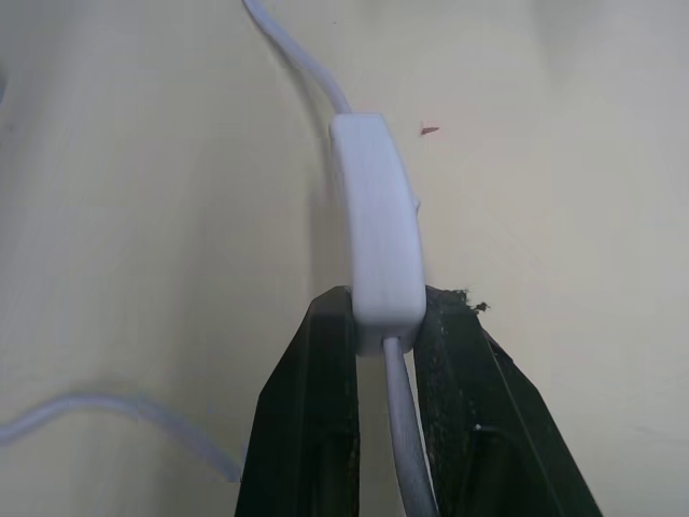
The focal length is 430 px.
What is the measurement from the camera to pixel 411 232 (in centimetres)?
8.5

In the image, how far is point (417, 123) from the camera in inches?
6.10

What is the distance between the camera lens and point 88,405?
0.12 meters

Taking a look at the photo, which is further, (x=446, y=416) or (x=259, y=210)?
(x=259, y=210)

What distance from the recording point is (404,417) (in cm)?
7.5

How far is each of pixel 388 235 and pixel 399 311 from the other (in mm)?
16

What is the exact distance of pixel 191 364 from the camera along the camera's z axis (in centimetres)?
12.5

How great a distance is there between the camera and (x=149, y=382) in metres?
0.12

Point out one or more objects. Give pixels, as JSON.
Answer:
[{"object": "cord", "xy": [404, 452]}]

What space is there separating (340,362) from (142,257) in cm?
9.7

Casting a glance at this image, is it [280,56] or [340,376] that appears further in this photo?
[280,56]

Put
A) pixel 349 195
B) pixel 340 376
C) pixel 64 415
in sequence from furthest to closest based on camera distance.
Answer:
pixel 64 415 > pixel 349 195 > pixel 340 376

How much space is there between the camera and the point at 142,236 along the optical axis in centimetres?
14.1

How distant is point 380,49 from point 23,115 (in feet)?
0.47

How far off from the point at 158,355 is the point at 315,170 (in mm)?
79

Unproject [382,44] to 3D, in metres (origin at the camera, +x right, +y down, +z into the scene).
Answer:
(0.015, -0.087, 0.170)

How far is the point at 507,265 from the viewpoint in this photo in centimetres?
13.2

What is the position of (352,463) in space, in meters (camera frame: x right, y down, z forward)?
(0.001, 0.029, 0.060)
